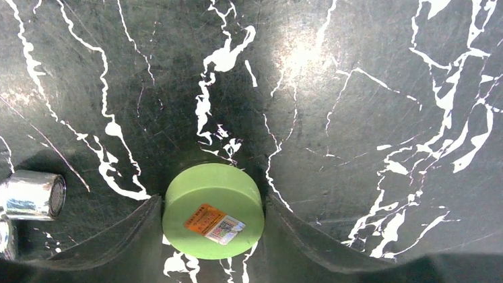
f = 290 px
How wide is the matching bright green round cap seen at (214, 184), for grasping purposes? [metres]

about 0.044 m

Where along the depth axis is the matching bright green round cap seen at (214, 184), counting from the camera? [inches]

about 4.9 in

